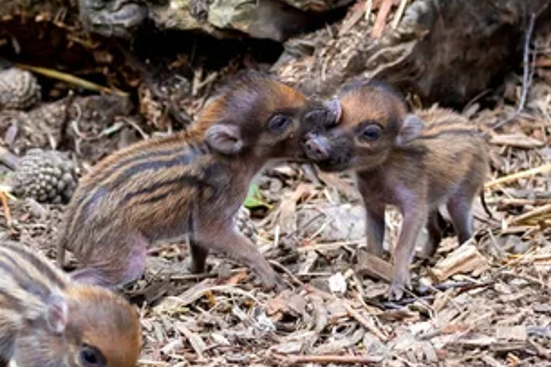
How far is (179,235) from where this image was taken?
24.3 ft

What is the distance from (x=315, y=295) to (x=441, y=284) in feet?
2.01

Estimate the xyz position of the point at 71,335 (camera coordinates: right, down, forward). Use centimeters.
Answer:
(-81, 61, 592)

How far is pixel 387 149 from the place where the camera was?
7.42m

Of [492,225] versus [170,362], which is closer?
[170,362]

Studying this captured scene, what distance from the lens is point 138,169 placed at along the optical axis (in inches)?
285

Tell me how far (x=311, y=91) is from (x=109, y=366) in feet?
9.24

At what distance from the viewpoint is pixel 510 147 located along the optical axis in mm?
8719

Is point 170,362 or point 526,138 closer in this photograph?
point 170,362

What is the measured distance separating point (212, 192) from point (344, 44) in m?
1.43

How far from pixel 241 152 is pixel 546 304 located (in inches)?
67.9

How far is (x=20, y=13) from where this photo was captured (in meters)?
9.44

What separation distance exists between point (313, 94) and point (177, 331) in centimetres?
198

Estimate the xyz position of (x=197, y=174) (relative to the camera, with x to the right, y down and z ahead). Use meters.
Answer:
(-0.38, -0.04, 7.30)

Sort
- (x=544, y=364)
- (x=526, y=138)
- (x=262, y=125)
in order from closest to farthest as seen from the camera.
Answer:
(x=544, y=364), (x=262, y=125), (x=526, y=138)

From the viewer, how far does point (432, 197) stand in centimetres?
756

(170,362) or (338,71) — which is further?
(338,71)

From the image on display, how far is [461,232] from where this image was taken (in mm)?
7788

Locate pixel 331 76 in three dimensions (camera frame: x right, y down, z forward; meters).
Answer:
(0.31, -0.60, 8.22)

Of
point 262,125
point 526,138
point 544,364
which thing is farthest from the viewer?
point 526,138

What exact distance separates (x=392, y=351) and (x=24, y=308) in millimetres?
1570

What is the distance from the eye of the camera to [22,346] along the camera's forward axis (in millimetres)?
6066

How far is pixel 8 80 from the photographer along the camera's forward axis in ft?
30.7
